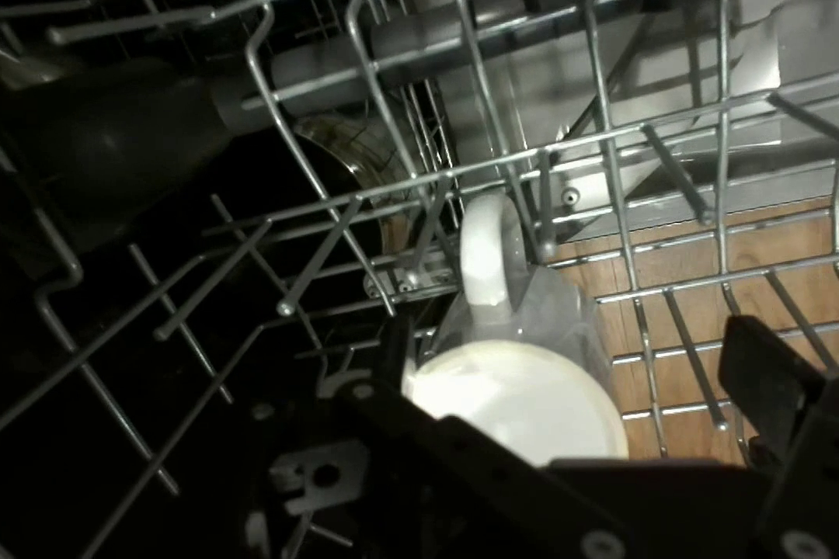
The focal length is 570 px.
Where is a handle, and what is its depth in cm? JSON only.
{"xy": [494, 261], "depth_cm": 19.1}
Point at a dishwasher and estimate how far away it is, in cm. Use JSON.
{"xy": [234, 154], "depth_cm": 25.3}
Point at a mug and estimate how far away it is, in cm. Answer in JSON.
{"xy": [514, 369], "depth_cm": 17.9}
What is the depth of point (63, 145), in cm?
18.3
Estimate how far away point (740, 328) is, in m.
0.151
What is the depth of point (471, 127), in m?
0.644
